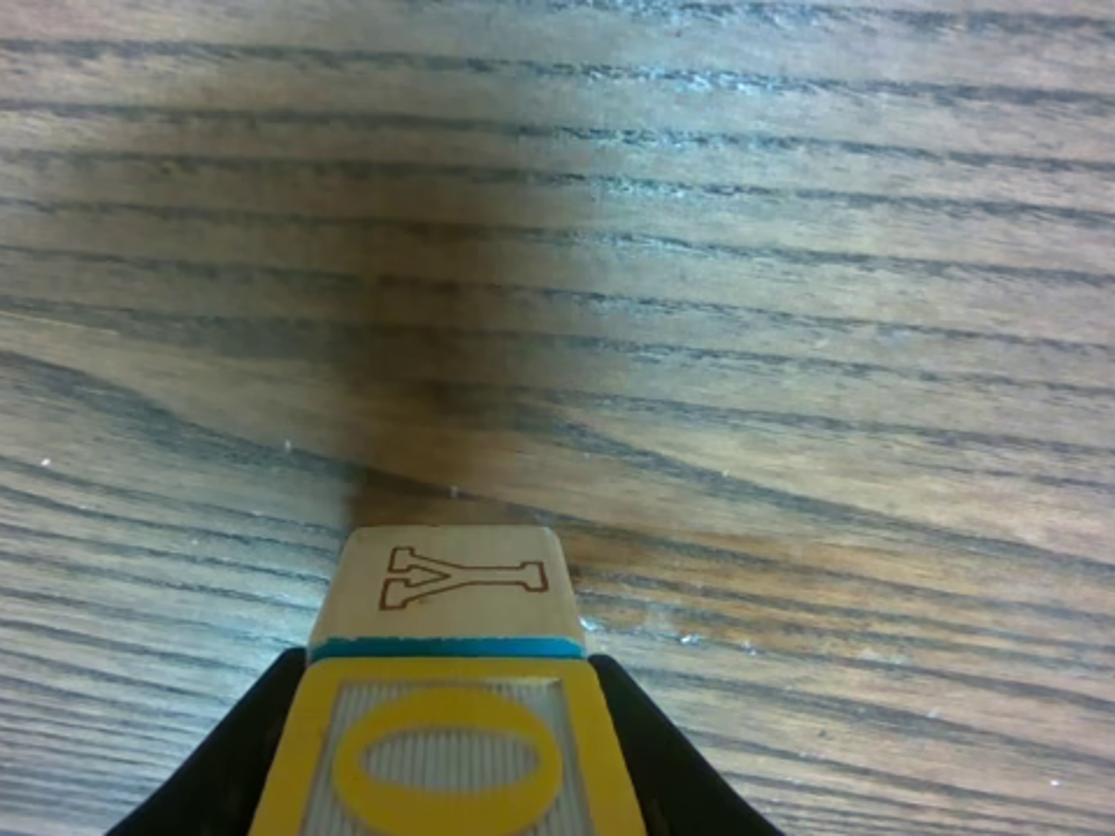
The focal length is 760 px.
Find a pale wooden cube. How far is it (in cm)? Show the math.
Location: (444, 591)
Endpoints: (330, 592), (572, 590)
Apparent size = sqrt((572 - 330)^2 + (592 - 590)^2) = 242 px
Real size: about 2.8 cm
Depth = focal length * real size / apparent size = 760 * 2.8 / 242 = 8.8 cm
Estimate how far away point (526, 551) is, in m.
0.098
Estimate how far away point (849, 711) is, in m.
0.116
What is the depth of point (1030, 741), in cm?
11.8
